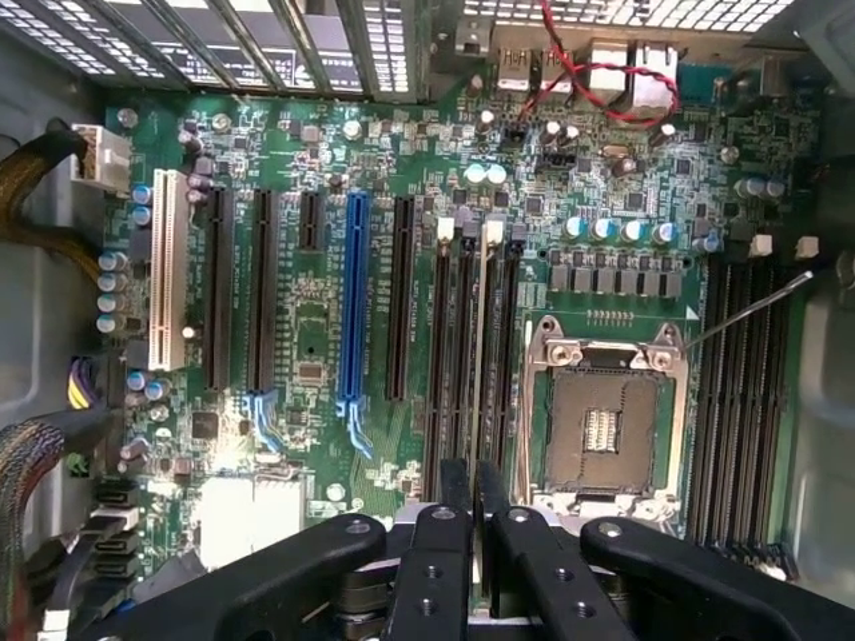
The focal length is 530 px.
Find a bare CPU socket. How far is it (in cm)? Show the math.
Location: (601, 414)
Opposite edges: (597, 490), (608, 370)
Apparent size = √((608 - 597)² + (490 - 370)²) = 121 px
Real size ≈ 5.6 cm
Distance = focal length · real size / apparent size = 530 · 5.6 / 121 = 24.5 cm
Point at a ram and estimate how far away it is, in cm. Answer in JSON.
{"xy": [481, 347], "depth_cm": 23.6}
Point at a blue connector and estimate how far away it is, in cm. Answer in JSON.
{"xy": [354, 301], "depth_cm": 23.2}
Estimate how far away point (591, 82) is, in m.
0.20
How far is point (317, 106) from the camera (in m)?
0.23
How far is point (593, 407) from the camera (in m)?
0.24
